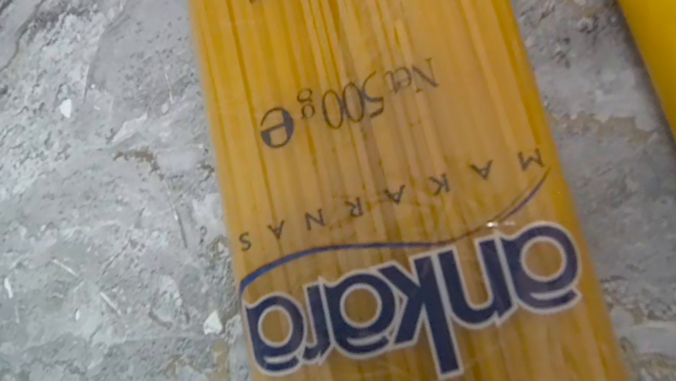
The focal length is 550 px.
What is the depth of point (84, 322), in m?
0.171
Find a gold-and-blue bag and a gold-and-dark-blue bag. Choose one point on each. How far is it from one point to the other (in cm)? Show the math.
Gold-and-blue bag: at (350, 133), depth ≈ 12.9 cm
Gold-and-dark-blue bag: at (401, 167), depth ≈ 12.5 cm
Difference in the image plane ≈ 1.4 cm
Depth difference = 12.9 − 12.5 = 0.4 cm
Distance = √(difference in the image plane² + depth difference²) = √(1.4² + 0.4²) = 1.5 cm
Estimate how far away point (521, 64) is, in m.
0.128
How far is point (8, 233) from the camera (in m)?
0.185
